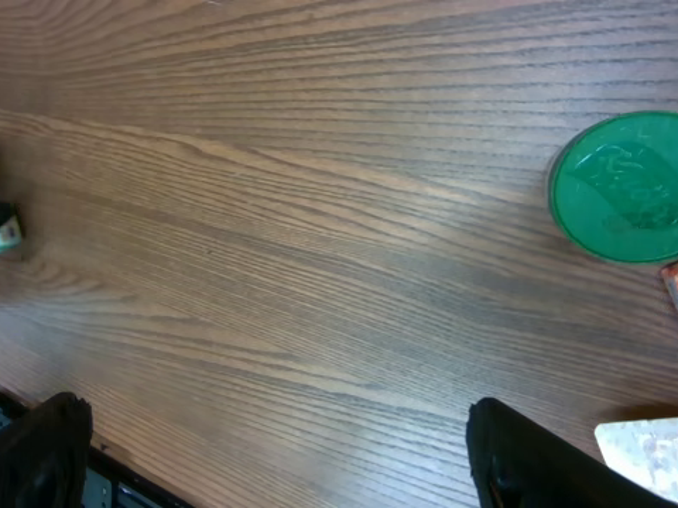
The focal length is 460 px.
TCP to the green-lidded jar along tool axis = 4.6 inches
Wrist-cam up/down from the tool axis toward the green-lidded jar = Up
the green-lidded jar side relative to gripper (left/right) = Right
